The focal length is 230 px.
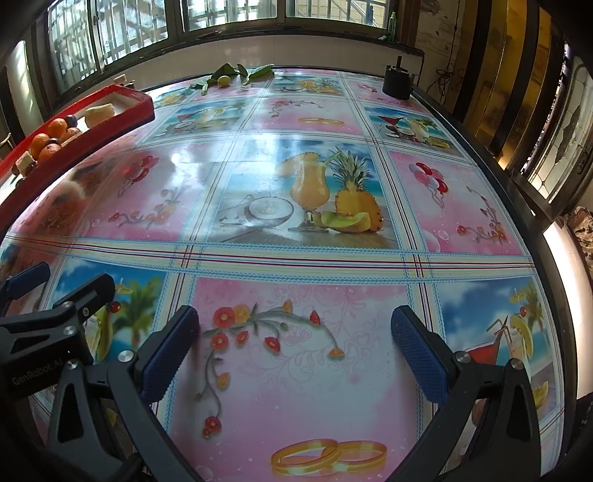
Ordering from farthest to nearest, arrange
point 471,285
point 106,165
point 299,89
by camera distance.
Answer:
1. point 299,89
2. point 106,165
3. point 471,285

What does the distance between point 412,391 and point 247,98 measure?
39.6 cm

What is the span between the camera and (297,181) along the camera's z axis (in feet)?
0.57

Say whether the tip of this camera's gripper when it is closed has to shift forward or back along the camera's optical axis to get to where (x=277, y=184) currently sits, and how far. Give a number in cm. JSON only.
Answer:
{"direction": "forward", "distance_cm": 4.4}

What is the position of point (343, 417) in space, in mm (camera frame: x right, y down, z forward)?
(23, 80, 81)

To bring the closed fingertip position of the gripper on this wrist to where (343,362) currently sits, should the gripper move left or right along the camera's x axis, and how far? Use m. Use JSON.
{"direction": "right", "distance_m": 0.023}

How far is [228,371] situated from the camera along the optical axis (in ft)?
0.31

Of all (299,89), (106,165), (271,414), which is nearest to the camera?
(271,414)

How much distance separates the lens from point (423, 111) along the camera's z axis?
1.016 feet

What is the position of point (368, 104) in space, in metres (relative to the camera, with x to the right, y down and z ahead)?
(0.118, -0.220, 0.296)

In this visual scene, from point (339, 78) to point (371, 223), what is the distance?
0.41 m

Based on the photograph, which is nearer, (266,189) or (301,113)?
(266,189)

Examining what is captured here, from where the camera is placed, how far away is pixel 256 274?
128 mm

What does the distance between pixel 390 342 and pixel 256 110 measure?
299 millimetres

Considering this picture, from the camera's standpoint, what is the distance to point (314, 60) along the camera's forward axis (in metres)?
0.90

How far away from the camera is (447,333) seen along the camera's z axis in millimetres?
103

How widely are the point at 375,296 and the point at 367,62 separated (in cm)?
130.2

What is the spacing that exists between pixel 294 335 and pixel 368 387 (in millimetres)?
46

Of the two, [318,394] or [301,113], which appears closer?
[318,394]

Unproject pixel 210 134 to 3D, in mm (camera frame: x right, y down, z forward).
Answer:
(-95, -124, 225)

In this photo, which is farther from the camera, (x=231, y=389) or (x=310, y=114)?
(x=310, y=114)

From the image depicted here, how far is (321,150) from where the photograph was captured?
20.2 centimetres

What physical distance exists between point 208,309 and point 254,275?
1.27 inches

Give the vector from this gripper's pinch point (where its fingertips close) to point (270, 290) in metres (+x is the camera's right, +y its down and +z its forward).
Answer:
(-0.014, -0.011, -0.007)

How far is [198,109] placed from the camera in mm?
284

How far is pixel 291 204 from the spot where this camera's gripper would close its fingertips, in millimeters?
72

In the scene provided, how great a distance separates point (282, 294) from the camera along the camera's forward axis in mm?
121
